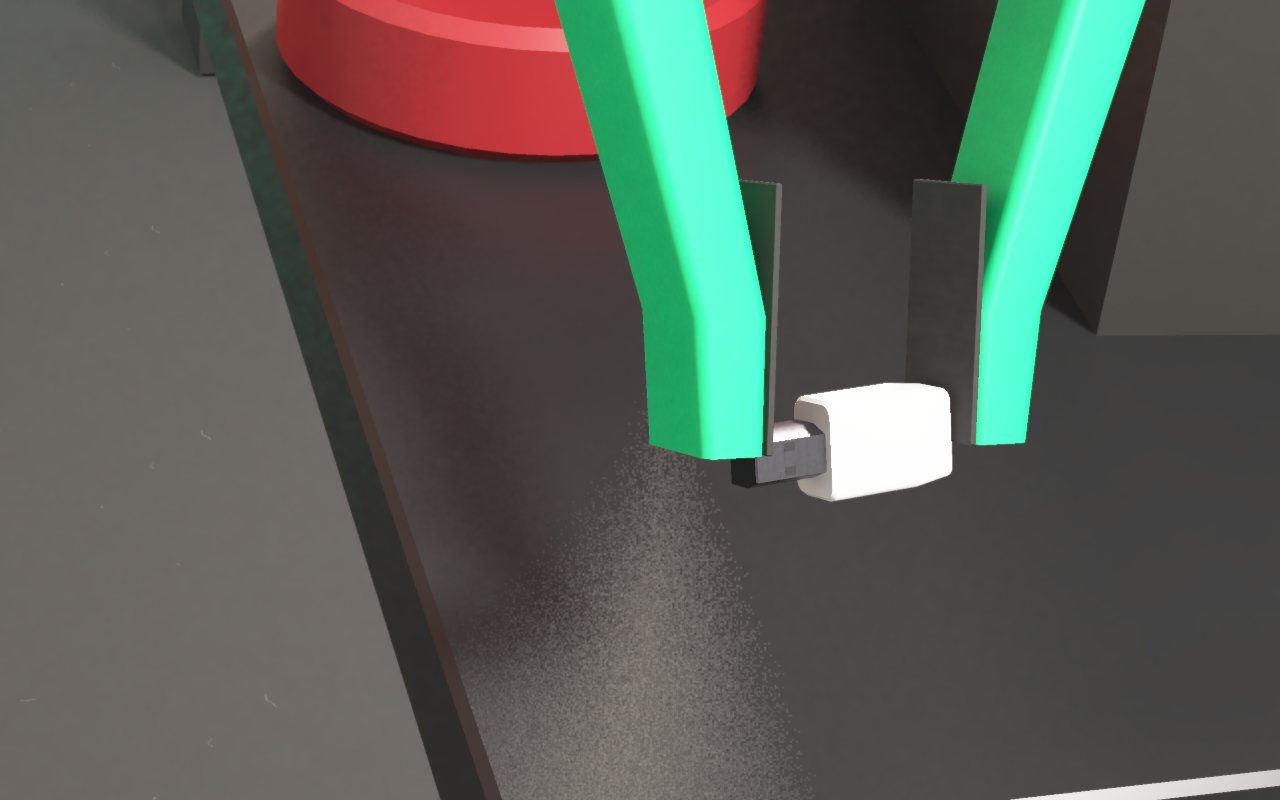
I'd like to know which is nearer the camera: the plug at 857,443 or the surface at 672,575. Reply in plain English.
Comparing the plug at 857,443 with the surface at 672,575, the nearer to the camera is the plug at 857,443.
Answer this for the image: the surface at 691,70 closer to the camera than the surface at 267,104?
Yes.
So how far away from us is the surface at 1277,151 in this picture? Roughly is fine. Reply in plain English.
The z-distance from the camera to the surface at 1277,151 is 0.57 meters.
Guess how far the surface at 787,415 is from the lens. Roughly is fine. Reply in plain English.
The z-distance from the camera to the surface at 787,415 is 0.55 meters.
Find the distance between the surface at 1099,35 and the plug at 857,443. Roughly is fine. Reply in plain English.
From the surface at 1099,35 to the plug at 857,443 it is 0.07 meters.
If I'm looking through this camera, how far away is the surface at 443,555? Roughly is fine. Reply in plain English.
In camera coordinates, the surface at 443,555 has a depth of 0.49 meters.
